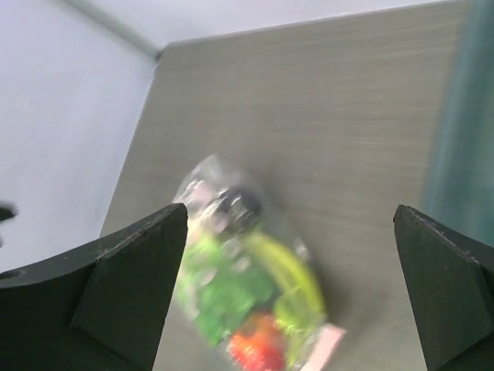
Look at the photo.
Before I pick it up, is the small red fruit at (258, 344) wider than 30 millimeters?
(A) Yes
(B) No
(A)
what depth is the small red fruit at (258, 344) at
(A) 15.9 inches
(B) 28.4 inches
(A)
